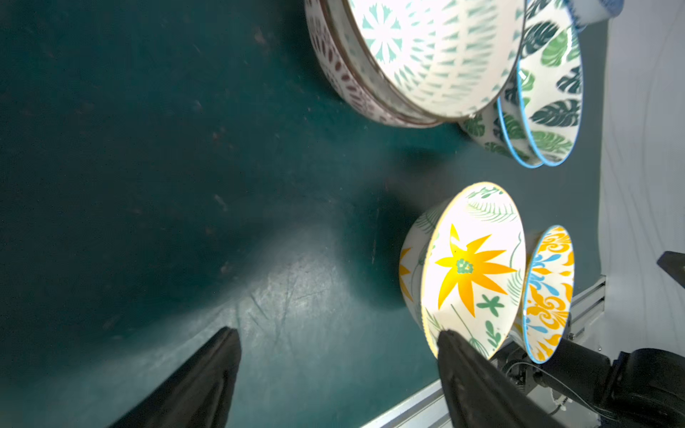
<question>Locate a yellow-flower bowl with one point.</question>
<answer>470,266</answer>
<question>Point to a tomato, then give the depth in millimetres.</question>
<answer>No tomato visible</answer>
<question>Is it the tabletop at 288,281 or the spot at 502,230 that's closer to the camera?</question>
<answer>The tabletop at 288,281</answer>
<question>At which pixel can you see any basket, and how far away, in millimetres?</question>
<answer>Not in the image</answer>
